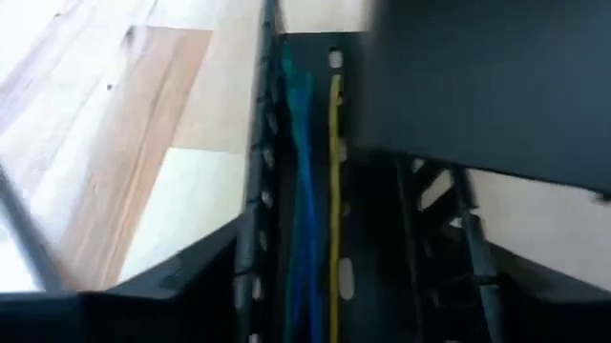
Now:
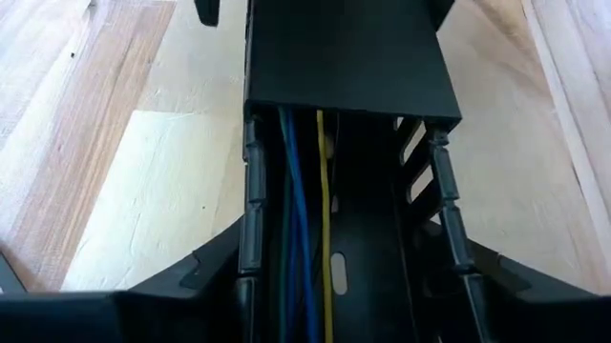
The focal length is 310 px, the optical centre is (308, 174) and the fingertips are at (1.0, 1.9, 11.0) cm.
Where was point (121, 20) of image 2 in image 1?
[158, 49]
